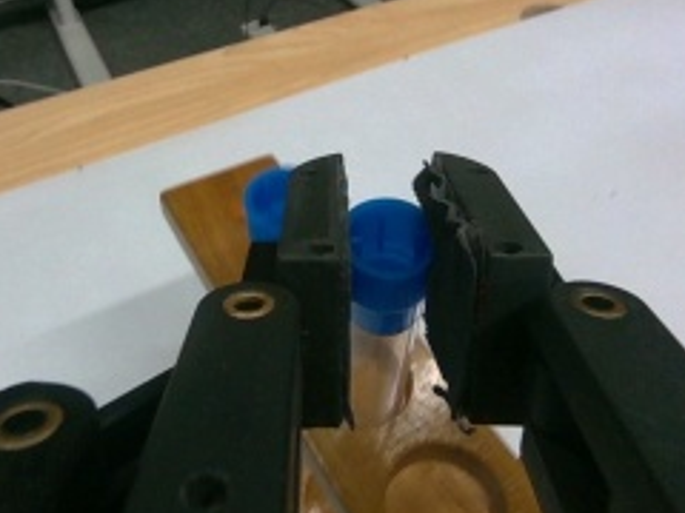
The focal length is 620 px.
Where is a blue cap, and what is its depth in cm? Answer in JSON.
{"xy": [389, 229], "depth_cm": 9.0}
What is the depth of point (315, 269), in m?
0.07
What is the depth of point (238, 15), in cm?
164.8
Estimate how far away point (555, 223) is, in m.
0.29
